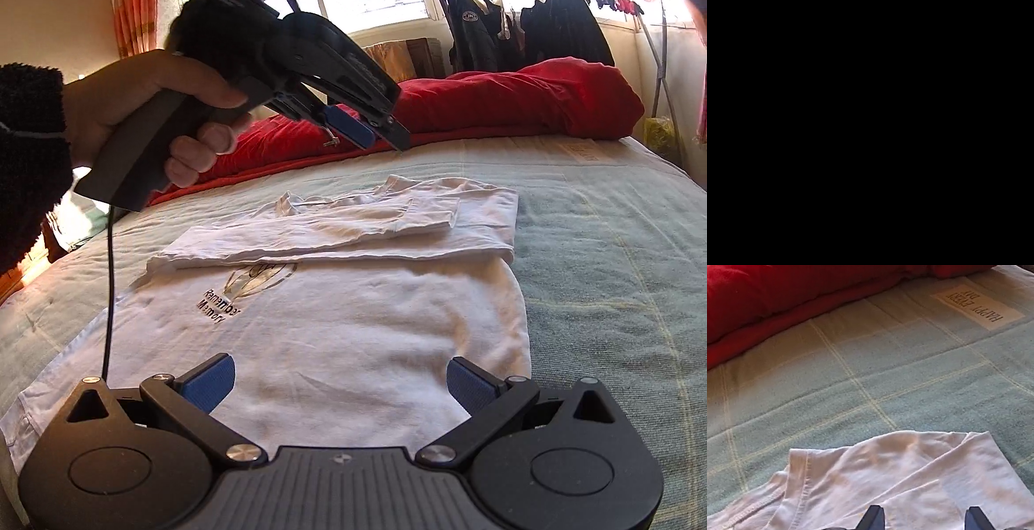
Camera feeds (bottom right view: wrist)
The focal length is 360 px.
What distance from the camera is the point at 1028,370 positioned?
1.335ft

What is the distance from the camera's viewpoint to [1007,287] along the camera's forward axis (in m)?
0.602

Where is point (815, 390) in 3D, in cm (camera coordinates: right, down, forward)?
(-6.5, -0.9, 42.4)

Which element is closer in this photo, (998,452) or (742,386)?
(998,452)

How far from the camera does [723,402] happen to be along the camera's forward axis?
0.445 meters

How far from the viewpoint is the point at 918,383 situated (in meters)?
0.410

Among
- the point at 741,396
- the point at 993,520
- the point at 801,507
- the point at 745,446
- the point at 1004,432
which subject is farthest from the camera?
the point at 741,396

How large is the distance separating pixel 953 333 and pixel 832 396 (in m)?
0.199

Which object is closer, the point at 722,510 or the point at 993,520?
the point at 993,520

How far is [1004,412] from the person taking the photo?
0.354m

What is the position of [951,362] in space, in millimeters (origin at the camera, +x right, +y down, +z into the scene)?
(99, -44, 438)

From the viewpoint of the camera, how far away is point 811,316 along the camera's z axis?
576mm

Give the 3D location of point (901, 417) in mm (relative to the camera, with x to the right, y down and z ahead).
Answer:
(31, 21, 365)

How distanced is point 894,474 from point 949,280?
0.464 metres

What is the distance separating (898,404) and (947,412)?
5.3cm

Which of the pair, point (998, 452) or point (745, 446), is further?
point (745, 446)

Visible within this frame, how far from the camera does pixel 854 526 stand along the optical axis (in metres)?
0.265

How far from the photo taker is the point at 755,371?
48.9 cm

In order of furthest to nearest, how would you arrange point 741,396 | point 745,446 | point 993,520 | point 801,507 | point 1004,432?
point 741,396, point 745,446, point 1004,432, point 801,507, point 993,520

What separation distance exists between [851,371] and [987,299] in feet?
0.926

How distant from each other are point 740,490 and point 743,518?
3.8 centimetres

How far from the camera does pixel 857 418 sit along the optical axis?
0.375 meters

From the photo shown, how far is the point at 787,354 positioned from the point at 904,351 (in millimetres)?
166
